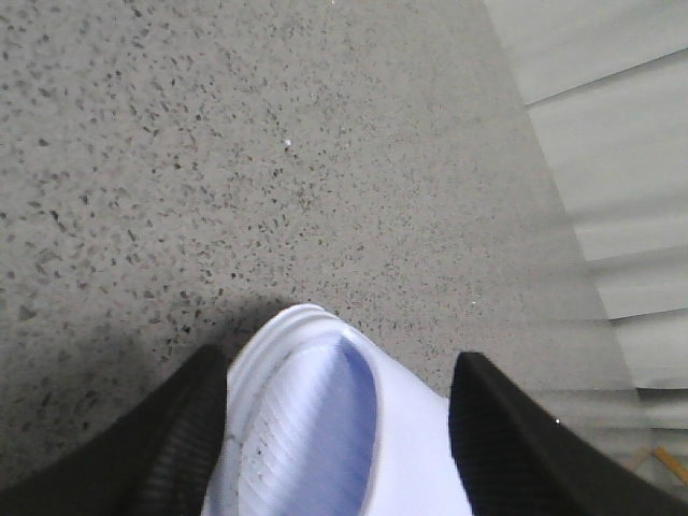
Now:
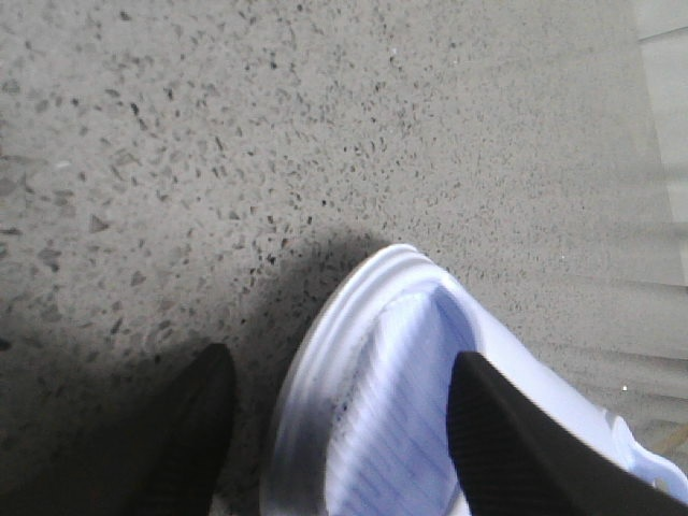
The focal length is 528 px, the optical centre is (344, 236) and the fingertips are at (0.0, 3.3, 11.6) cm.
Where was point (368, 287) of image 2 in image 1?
[270, 342]
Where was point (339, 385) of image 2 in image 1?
[244, 428]
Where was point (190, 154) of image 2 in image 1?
[106, 247]
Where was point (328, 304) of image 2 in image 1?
[235, 360]
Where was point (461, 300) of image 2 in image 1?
[362, 349]
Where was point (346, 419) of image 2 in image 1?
[262, 461]
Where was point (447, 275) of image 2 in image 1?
[348, 327]
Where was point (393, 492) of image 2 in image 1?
out of view
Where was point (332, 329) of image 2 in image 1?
[238, 381]
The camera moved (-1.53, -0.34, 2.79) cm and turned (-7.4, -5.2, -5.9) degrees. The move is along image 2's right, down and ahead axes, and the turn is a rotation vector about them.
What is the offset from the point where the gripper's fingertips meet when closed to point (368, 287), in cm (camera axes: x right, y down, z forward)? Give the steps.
Match in image 1: (270, 342)
Lens distortion: small
With the camera's turn undone = (270, 342) rotated by (7.4, 5.2, 5.9) degrees = (312, 266)
Shift in x = 312 − 368 = -56 px
Pixels from centre = 312 − 344 = -32 px
Depth = (focal length × move right − pixels from centre × move ahead) / shift = (528 × (-1.53) − (-32) × 2.79) / (-56) = (-807.84 − (-89.28)) / (-56) = -718.56 / (-56) = 12.8 cm
Right of the camera = (x − centre x) × depth / focal length = (368 − 344) × 12.8 / 528 = 0.6 cm
Down from the camera = (y − centre y) × depth / focal length = (287 − 236) × 12.8 / 528 = 1.2 cm
From the fingertips = (right, down, depth) − fingertips = (0.6, 1.2, 12.8) − (0.0, 3.3, 11.6) = (0.6, -2.1, 1.2) cm
Between the fingers? no
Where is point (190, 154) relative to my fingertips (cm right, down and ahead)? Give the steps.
Match in image 1: (106, 247)
Lens distortion: small
With the camera's turn undone = (106, 247) rotated by (7.4, 5.2, 5.9) degrees = (163, 158)
Shift in x = 163 − 190 = -27 px
Pixels from centre = 163 − 344 = -181 px
Depth = (focal length × move right − pixels from centre × move ahead) / shift = (528 × (-1.53) − (-181) × 2.79) / (-27) = (-807.84 − (-504.99)) / (-27) = -302.85 / (-27) = 11.2 cm
Right of the camera = (x − centre x) × depth / focal length = (190 − 344) × 11.2 / 528 = -3.3 cm
Down from the camera = (y − centre y) × depth / focal length = (154 − 236) × 11.2 / 528 = -1.7 cm
From the fingertips = (right, down, depth) − fingertips = (-3.3, -1.7, 11.2) − (0.0, 3.3, 11.6) = (-3.3, -5.0, -0.4) cm
Between the fingers? no
